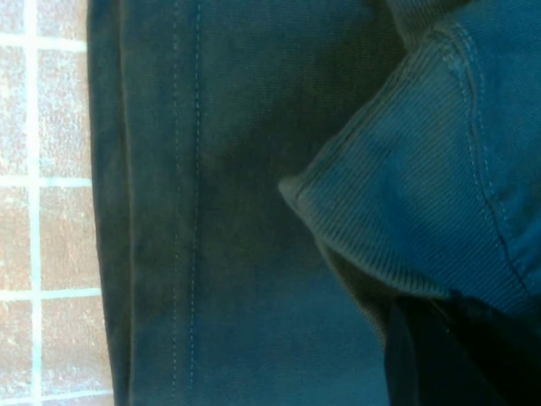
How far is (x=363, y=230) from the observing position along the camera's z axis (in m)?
0.12

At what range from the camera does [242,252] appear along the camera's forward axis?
172mm

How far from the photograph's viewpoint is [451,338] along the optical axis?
0.10 metres

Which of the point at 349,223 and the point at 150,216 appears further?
the point at 150,216

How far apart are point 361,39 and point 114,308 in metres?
0.12

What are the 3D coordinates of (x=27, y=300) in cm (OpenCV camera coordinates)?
(-7.8, 3.1, 16.1)

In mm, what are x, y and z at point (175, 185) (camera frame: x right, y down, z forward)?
(-30, -6, 157)

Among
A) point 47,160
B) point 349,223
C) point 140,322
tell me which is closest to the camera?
point 349,223

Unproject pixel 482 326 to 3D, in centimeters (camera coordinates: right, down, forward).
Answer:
(4.2, 2.4, 10.3)

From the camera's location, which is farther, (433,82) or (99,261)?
(99,261)

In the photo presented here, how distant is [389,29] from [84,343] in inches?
5.71

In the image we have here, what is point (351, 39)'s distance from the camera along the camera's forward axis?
158 millimetres

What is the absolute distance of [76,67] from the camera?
0.14 m

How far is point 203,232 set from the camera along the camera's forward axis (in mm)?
165

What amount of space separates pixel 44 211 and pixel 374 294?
0.10 m

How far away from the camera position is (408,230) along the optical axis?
0.414 ft

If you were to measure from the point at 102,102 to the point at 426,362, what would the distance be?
0.347ft

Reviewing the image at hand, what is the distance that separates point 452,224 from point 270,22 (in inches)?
2.96

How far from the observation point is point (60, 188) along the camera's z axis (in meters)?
0.15

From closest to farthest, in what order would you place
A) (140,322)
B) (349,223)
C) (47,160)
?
(349,223), (47,160), (140,322)

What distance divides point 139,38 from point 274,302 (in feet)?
0.33

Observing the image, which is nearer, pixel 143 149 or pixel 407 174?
pixel 407 174

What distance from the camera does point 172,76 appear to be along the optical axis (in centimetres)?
14.4
